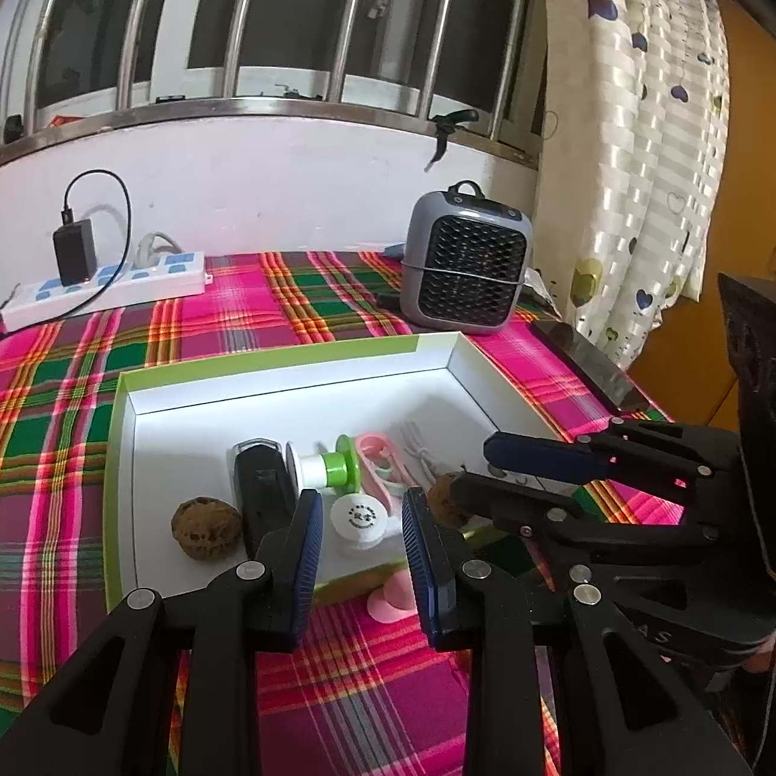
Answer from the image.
Horizontally in the image, the white-and-green spool at [328, 469] is, relative to the grey fan heater at [465, 263], to the left.
For it to be horizontally centred in the picture, the brown walnut at [206, 529] would have to travel to the right.
If the robot picked up the grey fan heater at [465, 263], it would carry it to the white power strip at [115, 292] by moving it to the left in the frame.
In the image, the pink disc at [391, 600] is, relative to the black car key at [262, 484], on the right.
